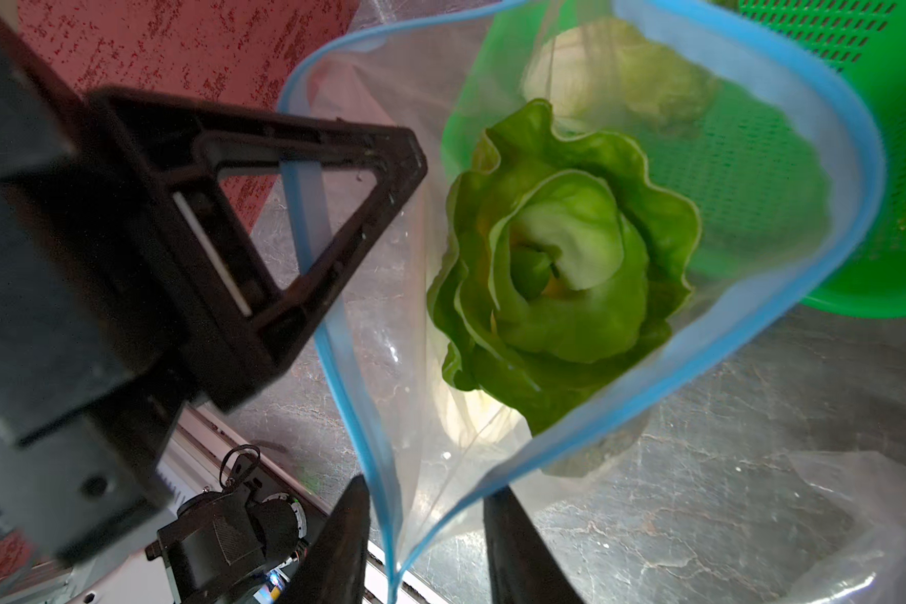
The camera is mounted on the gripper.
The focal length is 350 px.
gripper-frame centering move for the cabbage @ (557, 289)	right 6 cm and up 3 cm
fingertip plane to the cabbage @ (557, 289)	7 cm
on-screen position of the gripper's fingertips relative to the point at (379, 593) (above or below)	above
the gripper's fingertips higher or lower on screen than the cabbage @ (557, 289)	lower
